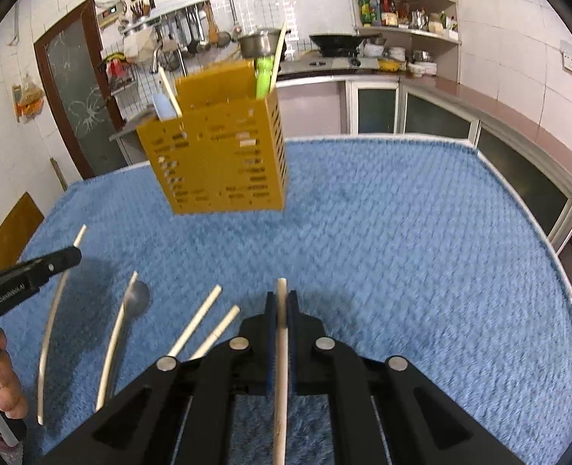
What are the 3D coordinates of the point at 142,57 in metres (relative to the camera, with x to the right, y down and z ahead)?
(-0.857, -1.072, 0.927)

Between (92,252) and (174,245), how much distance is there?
0.532 feet

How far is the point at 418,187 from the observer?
277 millimetres

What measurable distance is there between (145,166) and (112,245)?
0.242m

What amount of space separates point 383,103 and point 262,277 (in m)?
1.261

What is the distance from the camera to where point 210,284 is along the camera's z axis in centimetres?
21.0

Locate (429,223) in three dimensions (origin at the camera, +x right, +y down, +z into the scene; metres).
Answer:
(0.161, -0.011, 0.230)

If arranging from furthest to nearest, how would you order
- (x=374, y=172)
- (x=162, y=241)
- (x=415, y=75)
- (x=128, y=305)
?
(x=415, y=75)
(x=374, y=172)
(x=162, y=241)
(x=128, y=305)

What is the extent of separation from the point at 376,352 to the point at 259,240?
0.512 ft

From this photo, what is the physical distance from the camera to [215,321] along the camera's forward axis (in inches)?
7.18

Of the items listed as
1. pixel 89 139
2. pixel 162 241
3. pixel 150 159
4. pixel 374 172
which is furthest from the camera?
pixel 89 139

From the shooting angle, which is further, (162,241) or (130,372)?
(162,241)

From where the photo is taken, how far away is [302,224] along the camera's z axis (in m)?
0.251

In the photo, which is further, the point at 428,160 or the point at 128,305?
the point at 428,160

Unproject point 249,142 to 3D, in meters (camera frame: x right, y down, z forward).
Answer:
(-0.035, -0.088, 0.217)

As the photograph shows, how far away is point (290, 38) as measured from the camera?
1.172 meters

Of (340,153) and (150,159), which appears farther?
(340,153)

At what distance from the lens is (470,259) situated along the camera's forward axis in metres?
0.189

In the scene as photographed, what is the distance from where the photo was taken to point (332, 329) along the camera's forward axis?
0.547ft

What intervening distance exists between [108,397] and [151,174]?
1.297 ft

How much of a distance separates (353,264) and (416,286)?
63 millimetres

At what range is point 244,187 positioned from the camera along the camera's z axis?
0.845 ft

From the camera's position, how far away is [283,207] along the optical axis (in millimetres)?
272
